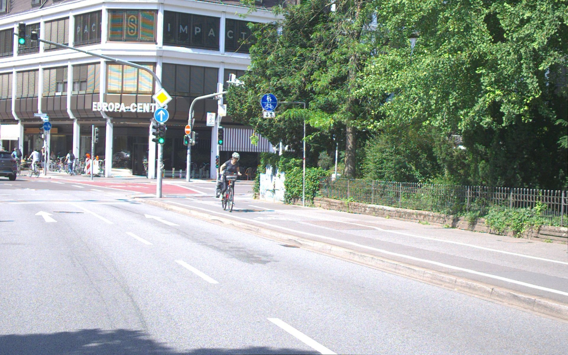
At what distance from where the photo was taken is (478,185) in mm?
24006

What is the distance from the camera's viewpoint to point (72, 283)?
12556 millimetres

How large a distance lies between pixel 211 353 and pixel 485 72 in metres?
13.4

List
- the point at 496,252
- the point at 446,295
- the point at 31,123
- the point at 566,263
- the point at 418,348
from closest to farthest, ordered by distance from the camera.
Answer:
1. the point at 418,348
2. the point at 446,295
3. the point at 566,263
4. the point at 496,252
5. the point at 31,123

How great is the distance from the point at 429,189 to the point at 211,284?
49.3 feet

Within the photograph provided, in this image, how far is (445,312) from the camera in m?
11.0

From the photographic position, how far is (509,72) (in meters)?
20.2

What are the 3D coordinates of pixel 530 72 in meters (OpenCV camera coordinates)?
(4.87, -1.98, 19.86)

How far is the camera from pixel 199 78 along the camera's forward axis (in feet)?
213

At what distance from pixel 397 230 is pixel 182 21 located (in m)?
49.7

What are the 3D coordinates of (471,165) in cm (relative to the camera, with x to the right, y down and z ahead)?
(455, -19, 2432)

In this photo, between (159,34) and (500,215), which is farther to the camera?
(159,34)

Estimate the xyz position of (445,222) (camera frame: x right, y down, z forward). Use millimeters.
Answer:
(3977, 1164, 24632)

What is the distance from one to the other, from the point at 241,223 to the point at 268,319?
15157mm

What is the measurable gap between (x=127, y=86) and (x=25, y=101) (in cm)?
1478

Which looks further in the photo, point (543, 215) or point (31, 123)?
point (31, 123)

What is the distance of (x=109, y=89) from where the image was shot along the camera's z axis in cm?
6399

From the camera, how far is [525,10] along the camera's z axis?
63.6 feet

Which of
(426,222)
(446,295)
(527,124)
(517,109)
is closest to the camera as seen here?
(446,295)

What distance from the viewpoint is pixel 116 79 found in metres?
64.0

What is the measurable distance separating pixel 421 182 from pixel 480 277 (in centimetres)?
1542

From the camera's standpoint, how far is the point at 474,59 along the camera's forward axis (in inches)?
817
